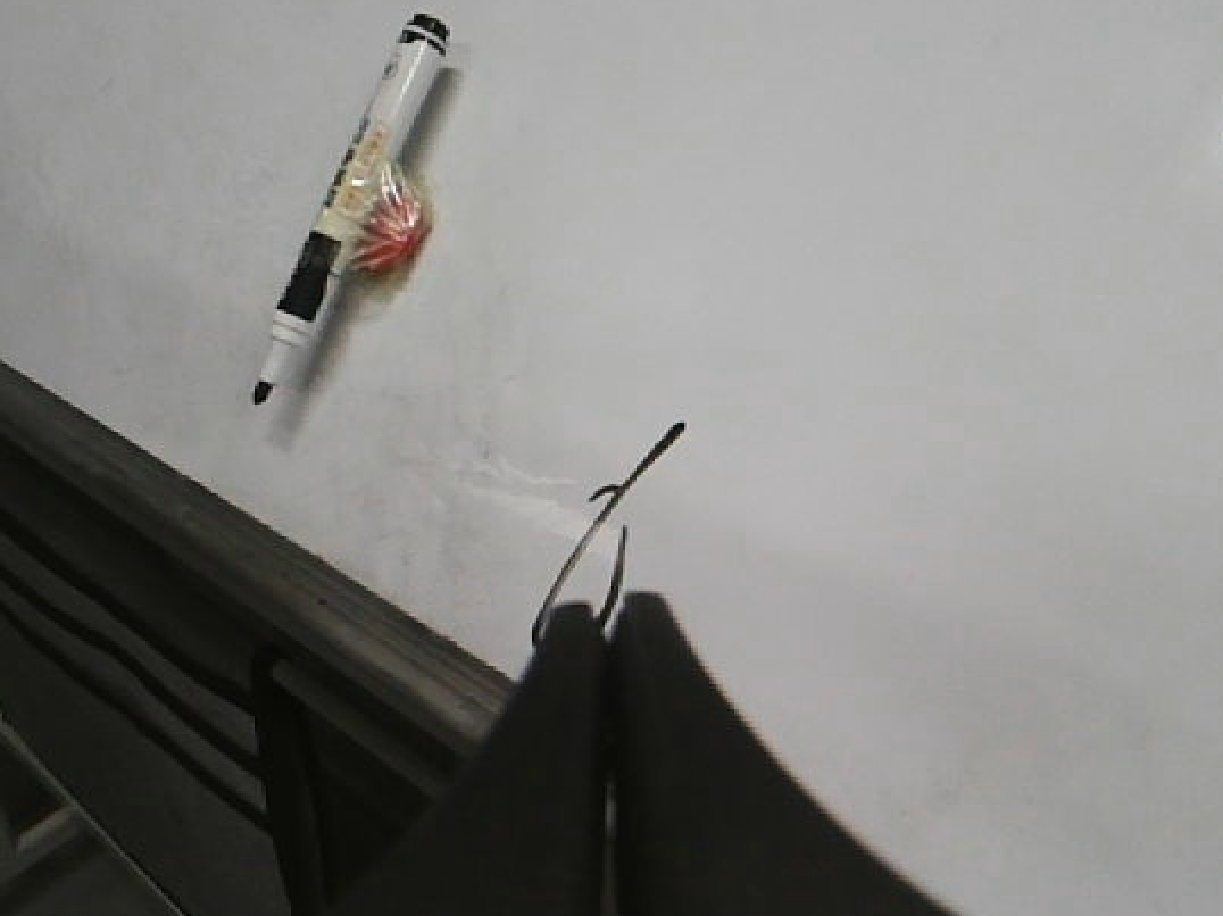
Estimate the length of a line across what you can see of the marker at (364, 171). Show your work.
Physical span ≈ 13.5 cm
Endpoints: (265, 399), (432, 18)
Span in pixels = √((432 - 265)² + (399 - 18)²) = 416 px
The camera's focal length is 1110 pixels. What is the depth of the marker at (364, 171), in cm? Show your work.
Distance = focal length · physical span / span in pixels = 1110 · 13.5 / 416 = 36.0 cm
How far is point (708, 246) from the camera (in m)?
0.315
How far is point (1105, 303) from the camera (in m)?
0.263
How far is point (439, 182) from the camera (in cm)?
37.5
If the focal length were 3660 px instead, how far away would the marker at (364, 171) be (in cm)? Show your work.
Distance = focal length · physical span / span in pixels = 3660 · 13.5 / 416 = 118.8 cm
